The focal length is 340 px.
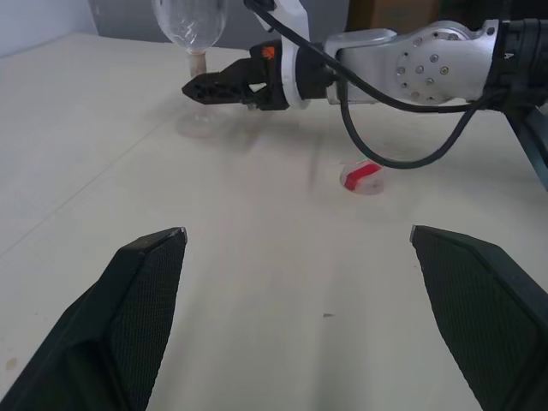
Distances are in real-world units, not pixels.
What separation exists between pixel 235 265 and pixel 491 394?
0.186 metres

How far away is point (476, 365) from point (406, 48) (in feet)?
0.817

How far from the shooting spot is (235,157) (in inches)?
13.98

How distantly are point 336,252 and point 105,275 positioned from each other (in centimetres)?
20.1

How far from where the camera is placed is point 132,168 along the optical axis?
341mm

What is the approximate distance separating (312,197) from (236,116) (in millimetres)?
189

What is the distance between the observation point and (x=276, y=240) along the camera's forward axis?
0.858ft

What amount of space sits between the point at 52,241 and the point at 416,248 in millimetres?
262

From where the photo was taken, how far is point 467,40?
0.795 feet

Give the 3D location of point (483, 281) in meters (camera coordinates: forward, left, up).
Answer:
(0.070, -0.044, -0.015)

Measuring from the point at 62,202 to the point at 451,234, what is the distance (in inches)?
12.23

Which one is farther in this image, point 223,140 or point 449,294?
point 223,140

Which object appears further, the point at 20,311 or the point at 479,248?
the point at 20,311

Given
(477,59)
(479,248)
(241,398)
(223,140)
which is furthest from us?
(223,140)

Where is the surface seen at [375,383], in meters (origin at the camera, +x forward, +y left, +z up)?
(0.181, -0.055, -0.093)

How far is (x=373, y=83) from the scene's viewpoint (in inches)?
10.89

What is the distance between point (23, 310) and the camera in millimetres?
211

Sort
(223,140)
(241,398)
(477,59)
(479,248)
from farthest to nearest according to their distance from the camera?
(223,140) → (477,59) → (241,398) → (479,248)

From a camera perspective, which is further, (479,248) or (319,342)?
(319,342)

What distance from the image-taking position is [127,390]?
0.064 meters

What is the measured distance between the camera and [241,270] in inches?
9.35

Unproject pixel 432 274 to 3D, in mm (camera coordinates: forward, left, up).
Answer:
(91, -43, -17)

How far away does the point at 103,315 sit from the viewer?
0.060 meters
